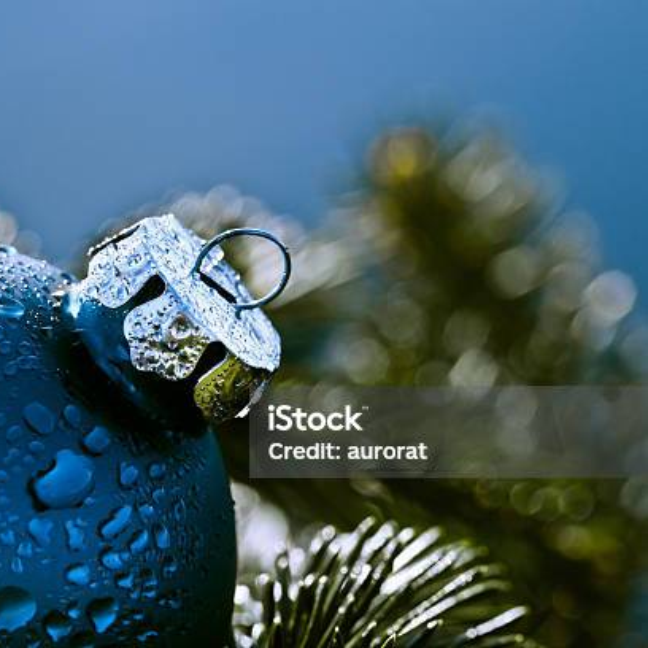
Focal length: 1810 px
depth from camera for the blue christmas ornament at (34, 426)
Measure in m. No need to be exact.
Roughly 0.18 m
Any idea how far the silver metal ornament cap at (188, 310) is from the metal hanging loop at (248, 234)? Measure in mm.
Roughly 16 mm
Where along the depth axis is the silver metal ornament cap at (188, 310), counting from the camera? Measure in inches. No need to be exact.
Roughly 7 in
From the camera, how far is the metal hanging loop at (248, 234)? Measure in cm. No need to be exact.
Roughly 20 cm
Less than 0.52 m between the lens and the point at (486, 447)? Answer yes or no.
Yes
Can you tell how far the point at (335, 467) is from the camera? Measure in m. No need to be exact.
Roughly 0.29 m
